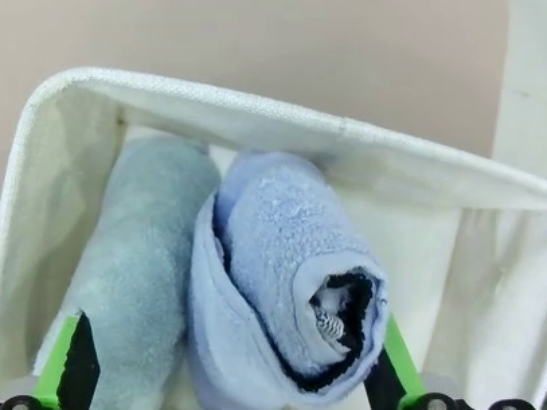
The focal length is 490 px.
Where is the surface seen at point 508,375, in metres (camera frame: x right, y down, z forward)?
(0.135, 0.095, 0.243)

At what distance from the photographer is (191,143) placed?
0.314 metres

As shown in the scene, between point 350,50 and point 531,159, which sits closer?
point 350,50

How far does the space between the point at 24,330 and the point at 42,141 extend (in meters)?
0.099

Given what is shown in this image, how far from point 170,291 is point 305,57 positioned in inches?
7.50

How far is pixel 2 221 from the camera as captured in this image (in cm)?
18.9

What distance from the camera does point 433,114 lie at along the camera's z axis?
13.62 inches

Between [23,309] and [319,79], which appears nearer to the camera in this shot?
[23,309]

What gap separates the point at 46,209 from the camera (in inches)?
8.90

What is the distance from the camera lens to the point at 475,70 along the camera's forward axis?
1.140 feet

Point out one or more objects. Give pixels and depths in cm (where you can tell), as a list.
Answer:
- teal towel [131, 265]: 23.9 cm
- periwinkle towel [278, 278]

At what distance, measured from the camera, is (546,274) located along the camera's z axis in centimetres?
23.4

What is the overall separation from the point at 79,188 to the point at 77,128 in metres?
0.044

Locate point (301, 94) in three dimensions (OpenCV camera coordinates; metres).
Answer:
(0.021, -0.077, 0.338)

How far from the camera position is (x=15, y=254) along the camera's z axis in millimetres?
201

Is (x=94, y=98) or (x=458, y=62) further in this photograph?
(x=458, y=62)

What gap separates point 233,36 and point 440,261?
217mm

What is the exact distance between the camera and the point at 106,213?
271 mm
